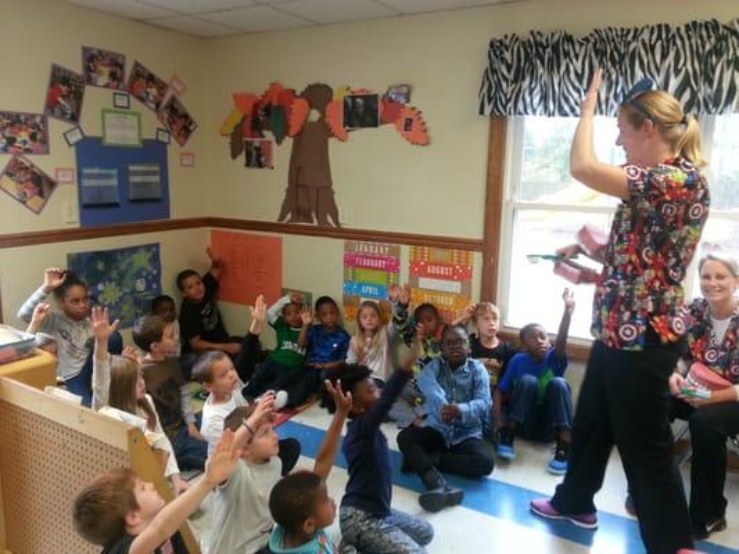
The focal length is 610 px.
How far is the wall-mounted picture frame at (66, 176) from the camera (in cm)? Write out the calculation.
Endpoints: (54, 175), (75, 175)
True size ≈ 11.6 cm
Size in the image = 75 − 54 = 21 px
Depth = focal length × true size / size in the image = 610 × 11.6 / 21 = 337.0 cm
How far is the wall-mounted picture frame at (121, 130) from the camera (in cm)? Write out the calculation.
Endpoints: (102, 127), (141, 127)
True size ≈ 23.1 cm
Size in the image = 141 − 102 = 39 px
Depth = focal length × true size / size in the image = 610 × 23.1 / 39 = 361.3 cm
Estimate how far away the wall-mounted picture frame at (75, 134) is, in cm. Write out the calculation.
Endpoints: (65, 140), (82, 129)
True size ≈ 11.6 cm
Size in the image = √((82 − 65)² + (140 − 129)²) = 20 px
Depth = focal length × true size / size in the image = 610 × 11.6 / 20 = 353.8 cm
